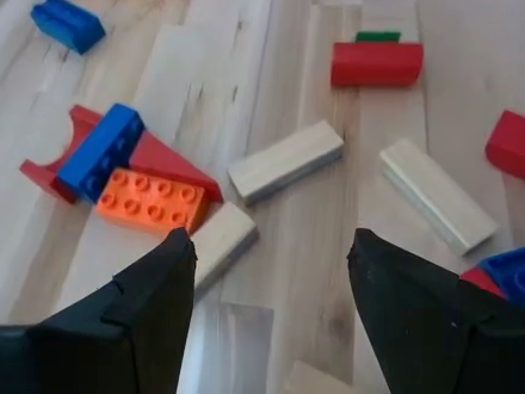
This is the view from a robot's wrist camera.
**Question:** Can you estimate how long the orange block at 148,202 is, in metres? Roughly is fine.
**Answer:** 0.07 metres

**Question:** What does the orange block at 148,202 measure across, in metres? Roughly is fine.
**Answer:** 0.03 metres

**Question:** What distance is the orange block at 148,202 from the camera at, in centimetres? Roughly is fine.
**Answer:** 24 centimetres

